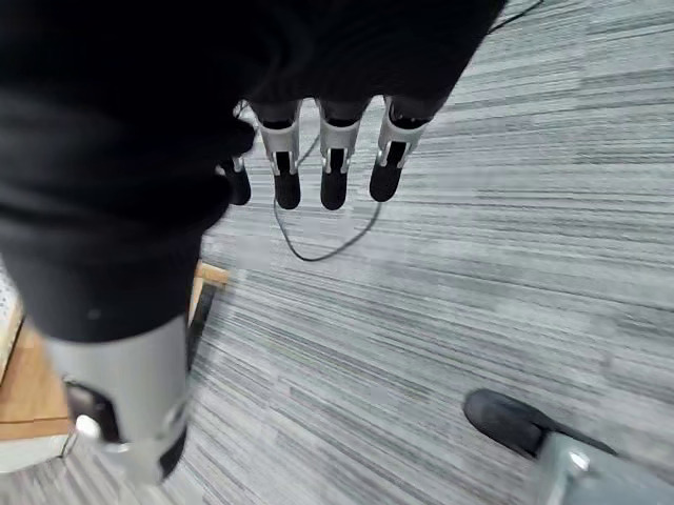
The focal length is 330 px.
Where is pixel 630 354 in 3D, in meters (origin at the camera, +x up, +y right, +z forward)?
(-0.107, 0.390, 0.427)

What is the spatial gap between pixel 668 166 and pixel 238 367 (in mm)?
829

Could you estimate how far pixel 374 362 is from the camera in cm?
58.4

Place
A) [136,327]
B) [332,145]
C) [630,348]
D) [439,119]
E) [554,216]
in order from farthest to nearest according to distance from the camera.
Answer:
1. [439,119]
2. [554,216]
3. [630,348]
4. [332,145]
5. [136,327]

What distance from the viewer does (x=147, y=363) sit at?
6.4cm

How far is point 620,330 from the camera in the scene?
1.437ft

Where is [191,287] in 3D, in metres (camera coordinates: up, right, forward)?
(-0.003, -0.029, 0.069)

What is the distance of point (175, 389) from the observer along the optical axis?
2.81 inches

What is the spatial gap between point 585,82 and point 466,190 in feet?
0.799

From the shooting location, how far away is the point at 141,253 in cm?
5.5

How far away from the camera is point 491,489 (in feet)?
1.507

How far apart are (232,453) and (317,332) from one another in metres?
0.321

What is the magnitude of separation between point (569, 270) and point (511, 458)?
0.914 ft

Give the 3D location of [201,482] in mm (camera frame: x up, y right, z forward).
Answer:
(-463, -280, 725)

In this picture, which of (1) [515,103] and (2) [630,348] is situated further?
(1) [515,103]

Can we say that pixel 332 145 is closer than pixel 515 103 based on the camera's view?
Yes

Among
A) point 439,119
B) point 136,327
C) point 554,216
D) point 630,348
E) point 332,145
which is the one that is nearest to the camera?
point 136,327

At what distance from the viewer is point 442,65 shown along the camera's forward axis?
3.06 inches

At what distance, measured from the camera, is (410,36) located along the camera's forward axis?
0.225 ft

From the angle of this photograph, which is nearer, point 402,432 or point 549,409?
point 549,409

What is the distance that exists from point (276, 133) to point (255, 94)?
90 mm

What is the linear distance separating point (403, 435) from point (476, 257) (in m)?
0.312

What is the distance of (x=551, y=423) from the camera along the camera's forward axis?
0.444 m
